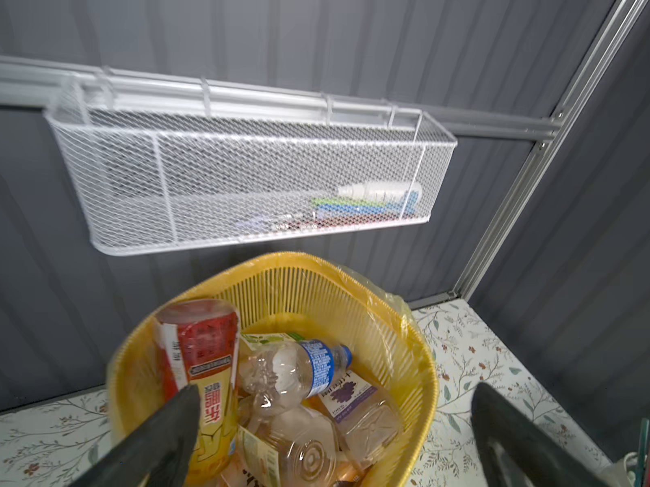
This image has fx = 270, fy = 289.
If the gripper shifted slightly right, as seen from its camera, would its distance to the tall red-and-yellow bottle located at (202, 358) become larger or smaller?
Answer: Larger.
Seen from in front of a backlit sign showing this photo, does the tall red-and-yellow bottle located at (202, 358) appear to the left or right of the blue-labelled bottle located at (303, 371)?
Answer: Left.
